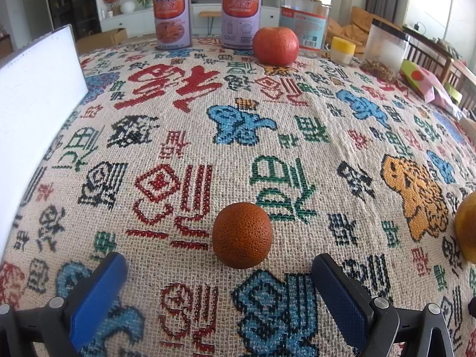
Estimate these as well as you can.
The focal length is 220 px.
Q: If you pan a magnifier downward starting at the photo's top edge, which of the red apple or the small orange fruit at <242, 236> does it pass over first? Return JSON.
A: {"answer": "the red apple"}
Q: If y coordinates were measured upward from the bottom edge of the photo, which of the small orange fruit at <242, 236> or the red apple would have the smaller y? Return JSON.
A: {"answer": "the small orange fruit"}
